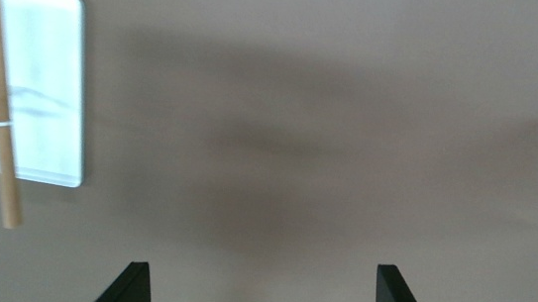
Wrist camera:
What is the distance that the fingertips are from the spot at (50, 84) (millimeters)?
=> Distance from the claw tips to the spot at (50, 84) is estimated at 404 mm.
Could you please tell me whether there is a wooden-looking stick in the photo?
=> Yes, there is a light brown, wooden-looking stick at the left edge.
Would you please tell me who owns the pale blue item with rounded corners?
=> I'm sorry, but I can't tell from the photo who owns it.
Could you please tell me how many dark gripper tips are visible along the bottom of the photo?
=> There are two dark gripper tips visible along the bottom.
